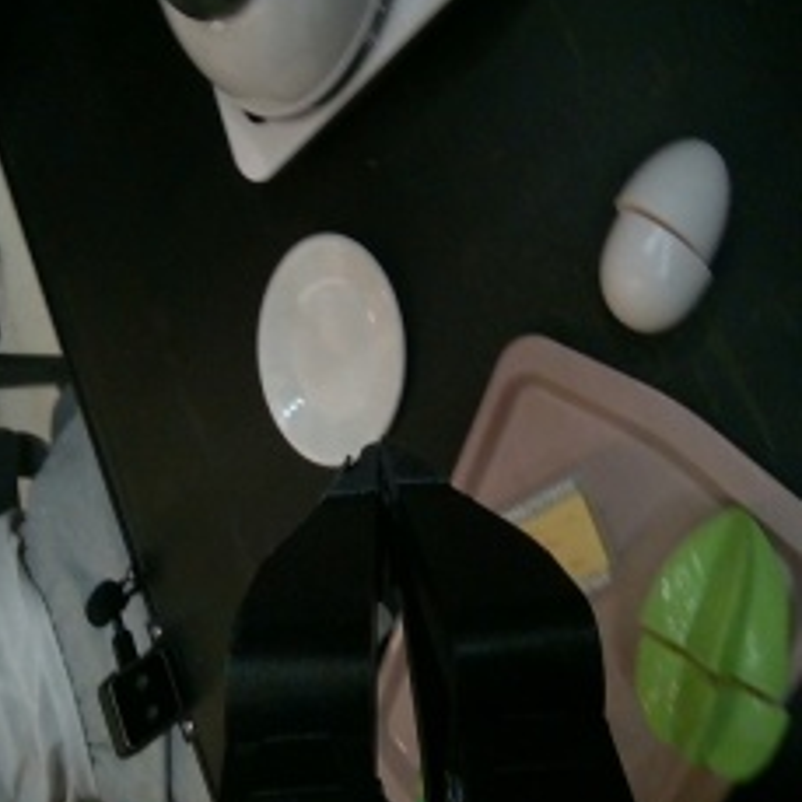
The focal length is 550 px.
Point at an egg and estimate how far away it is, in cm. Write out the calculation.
Pixel: (667, 232)
Endpoints: (618, 221), (716, 249)
Size in pixels = √((716 − 618)² + (249 − 221)²) = 102 px
Actual size ≈ 4.0 cm
Depth = focal length × actual size ÷ size in pixels = 550 × 4.0 ÷ 102 = 21.6 cm
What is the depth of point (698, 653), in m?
0.227
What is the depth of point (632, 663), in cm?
26.0
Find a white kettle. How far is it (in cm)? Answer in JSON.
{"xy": [278, 36], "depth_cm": 25.4}
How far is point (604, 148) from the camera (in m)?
0.248
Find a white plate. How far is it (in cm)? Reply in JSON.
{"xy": [330, 334], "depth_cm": 32.2}
